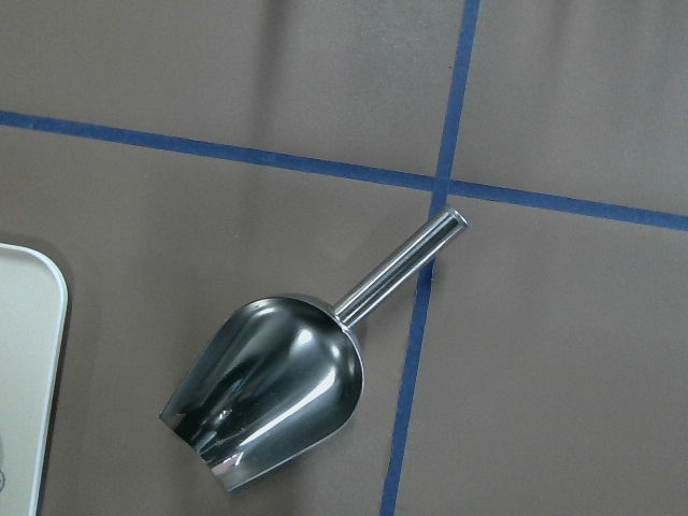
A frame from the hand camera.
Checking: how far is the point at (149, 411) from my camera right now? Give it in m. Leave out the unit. 0.35
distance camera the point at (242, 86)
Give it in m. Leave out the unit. 0.34
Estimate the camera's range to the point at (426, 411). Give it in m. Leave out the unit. 0.34
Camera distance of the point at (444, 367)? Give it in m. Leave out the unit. 0.34
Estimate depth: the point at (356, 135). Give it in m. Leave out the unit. 0.34
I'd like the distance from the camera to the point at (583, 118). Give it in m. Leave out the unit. 0.33
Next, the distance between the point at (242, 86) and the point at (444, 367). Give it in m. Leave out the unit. 0.24
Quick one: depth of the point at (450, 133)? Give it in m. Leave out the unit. 0.34
